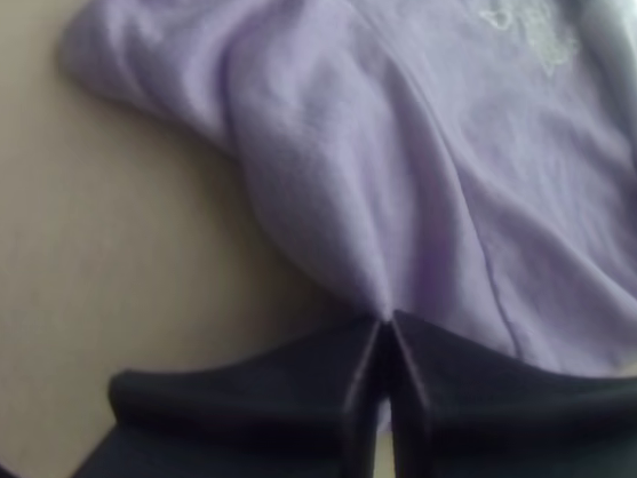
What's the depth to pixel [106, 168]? About 0.106 m from the camera.
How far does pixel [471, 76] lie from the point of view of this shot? Close to 0.140 m.
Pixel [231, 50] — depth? Depth: 0.111 m.
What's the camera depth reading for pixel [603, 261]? About 0.145 m from the camera.
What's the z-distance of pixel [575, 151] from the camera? Roughly 0.151 m.
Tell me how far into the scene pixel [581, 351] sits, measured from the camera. Estimated at 0.136 m.
